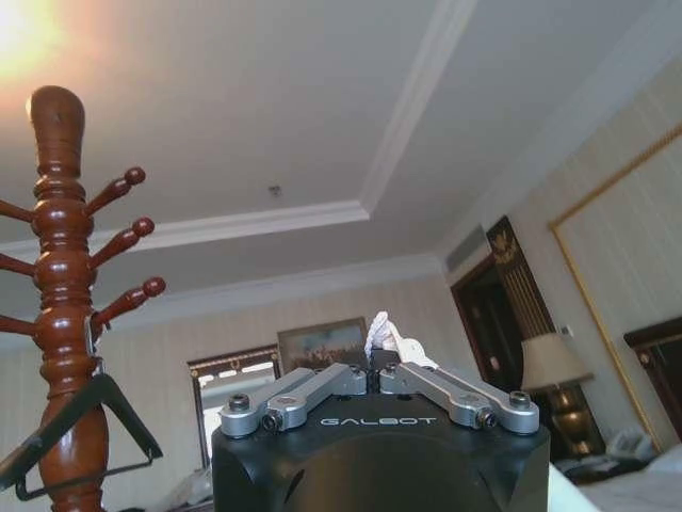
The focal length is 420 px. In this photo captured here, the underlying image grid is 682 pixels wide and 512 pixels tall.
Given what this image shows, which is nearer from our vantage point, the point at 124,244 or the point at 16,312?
the point at 124,244

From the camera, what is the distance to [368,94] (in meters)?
2.180

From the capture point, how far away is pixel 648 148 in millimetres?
2096

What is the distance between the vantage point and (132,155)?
2157 mm

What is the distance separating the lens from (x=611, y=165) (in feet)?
7.556

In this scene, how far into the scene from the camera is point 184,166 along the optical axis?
234.6 cm

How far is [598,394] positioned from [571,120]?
1.699 metres

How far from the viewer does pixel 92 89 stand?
174.4 cm

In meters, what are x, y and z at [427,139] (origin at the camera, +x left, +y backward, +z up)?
(-0.502, -2.476, 0.721)

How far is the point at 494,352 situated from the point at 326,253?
5.966 ft

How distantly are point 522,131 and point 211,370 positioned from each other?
9.614ft

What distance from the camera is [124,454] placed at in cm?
315.0

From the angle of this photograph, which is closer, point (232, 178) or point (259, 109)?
point (259, 109)

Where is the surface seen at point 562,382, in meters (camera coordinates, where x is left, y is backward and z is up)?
(-1.296, -2.465, -0.716)

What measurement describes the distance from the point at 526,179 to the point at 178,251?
250.2 centimetres

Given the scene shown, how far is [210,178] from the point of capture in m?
2.495

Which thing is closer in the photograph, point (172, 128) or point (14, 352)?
point (172, 128)

